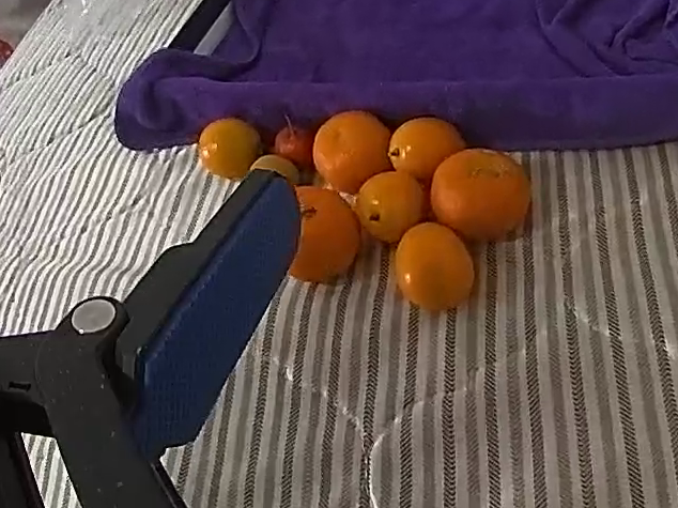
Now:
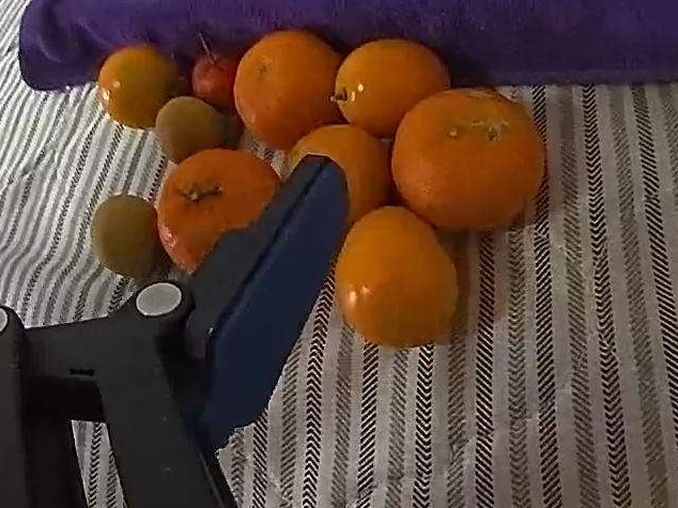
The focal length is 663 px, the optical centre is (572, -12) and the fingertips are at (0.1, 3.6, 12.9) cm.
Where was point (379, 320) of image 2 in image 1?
[424, 291]
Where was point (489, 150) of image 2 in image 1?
[495, 184]
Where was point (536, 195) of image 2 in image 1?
[524, 217]
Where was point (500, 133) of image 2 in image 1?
[502, 174]
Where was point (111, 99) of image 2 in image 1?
[210, 157]
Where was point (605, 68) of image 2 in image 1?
[570, 139]
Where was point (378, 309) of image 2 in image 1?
[423, 284]
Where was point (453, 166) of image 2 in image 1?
[472, 194]
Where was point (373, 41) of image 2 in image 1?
[414, 118]
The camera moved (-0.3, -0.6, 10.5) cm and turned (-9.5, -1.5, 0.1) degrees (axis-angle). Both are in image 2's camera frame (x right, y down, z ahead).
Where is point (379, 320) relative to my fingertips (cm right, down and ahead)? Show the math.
Same point in image 1: (424, 291)
Lens distortion: noticeable, but triangulation still works here
Without the rotation = (424, 291) rotated by (9.5, 1.5, -0.1) degrees = (451, 165)
Disparity in y = 165 − 320 = -155 px
Pixels from centre = 165 − (-12) = 177 px
Depth = (focal length × move down − pixels from centre × move ahead) / disparity = (663 × (-0.6) − 177 × 10.5) / (-155) = (-397.8 − 1858.5) / (-155) = -2256.3 / (-155) = 14.6 cm
Right of the camera ≈ -4.8 cm
Down from the camera ≈ 8.3 cm
From the fingertips = (right, down, depth) − fingertips = (-4.8, 8.3, 14.6) − (0.1, 3.6, 12.9) = (-4.9, 4.7, 1.7) cm
Between the fingers? no
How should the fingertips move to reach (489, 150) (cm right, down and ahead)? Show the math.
Same point in image 1: (495, 184)
Lens distortion: too large to triangulate
Estimated depth ≈ 16.8 cm
Right of the camera = (x − centre x) × depth / focal length = (489 − 572) × 16.8 / 663 = -2.1 cm
Down from the camera = (y − centre y) × depth / focal length = (150 − (-12)) × 16.8 / 663 = 4.1 cm
From the fingertips = (right, down, depth) − fingertips = (-2.1, 4.1, 16.8) − (0.1, 3.6, 12.9) = (-2.2, 0.5, 3.9) cm
Between the fingers? no
